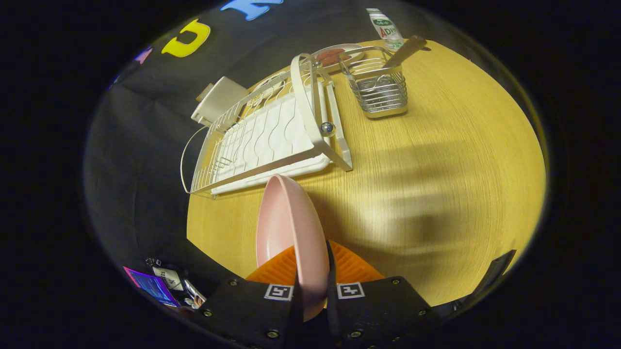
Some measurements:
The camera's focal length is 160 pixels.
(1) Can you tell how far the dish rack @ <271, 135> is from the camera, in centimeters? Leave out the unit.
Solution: 30.8
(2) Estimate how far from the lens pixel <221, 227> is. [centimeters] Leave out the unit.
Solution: 33.2
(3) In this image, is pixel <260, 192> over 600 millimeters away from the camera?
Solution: No
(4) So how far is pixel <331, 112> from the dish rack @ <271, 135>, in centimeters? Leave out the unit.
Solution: 13.5
